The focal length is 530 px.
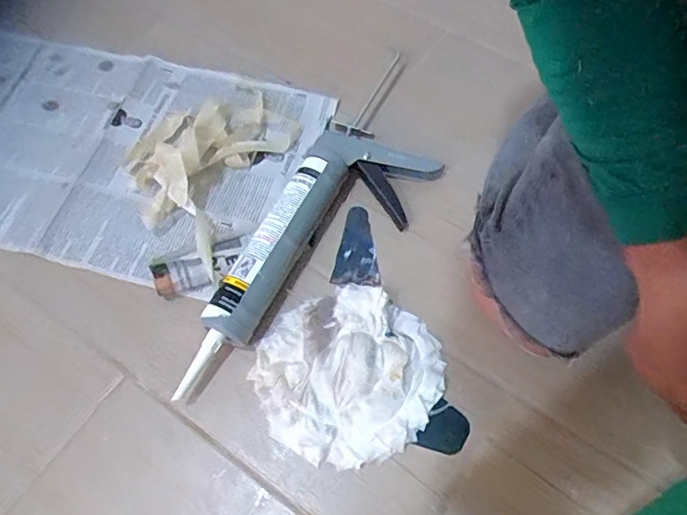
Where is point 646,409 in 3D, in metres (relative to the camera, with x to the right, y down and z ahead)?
(0.295, 0.148, 0.505)

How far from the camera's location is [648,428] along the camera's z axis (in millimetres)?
499

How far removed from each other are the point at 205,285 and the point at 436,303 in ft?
0.828

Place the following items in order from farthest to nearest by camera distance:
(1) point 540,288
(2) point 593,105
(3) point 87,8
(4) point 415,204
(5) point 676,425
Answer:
(3) point 87,8, (4) point 415,204, (5) point 676,425, (1) point 540,288, (2) point 593,105

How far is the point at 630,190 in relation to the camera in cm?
37.2

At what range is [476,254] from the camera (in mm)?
492

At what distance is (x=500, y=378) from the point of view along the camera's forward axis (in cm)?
54.2

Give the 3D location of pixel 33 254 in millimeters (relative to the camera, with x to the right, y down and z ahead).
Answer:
(-348, -3, 605)

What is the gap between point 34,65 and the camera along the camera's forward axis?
75.2 cm

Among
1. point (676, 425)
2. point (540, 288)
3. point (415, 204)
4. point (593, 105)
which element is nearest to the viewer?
point (593, 105)

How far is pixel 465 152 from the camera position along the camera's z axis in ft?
2.134

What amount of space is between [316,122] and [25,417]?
47.0 centimetres

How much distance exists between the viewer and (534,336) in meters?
0.457

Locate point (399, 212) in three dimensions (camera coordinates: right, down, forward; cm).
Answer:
(6.4, -5.2, 60.3)

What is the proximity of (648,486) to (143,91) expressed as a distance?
74.1cm

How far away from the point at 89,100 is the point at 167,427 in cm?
45.3

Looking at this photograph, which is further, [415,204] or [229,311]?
[415,204]

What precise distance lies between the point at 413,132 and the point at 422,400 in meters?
0.330

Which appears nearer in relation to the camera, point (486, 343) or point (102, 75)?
point (486, 343)

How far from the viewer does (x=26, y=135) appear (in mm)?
665

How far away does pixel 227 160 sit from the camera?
64.8cm

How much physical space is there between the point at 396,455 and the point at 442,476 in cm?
4.7

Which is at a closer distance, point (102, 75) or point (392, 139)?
point (392, 139)
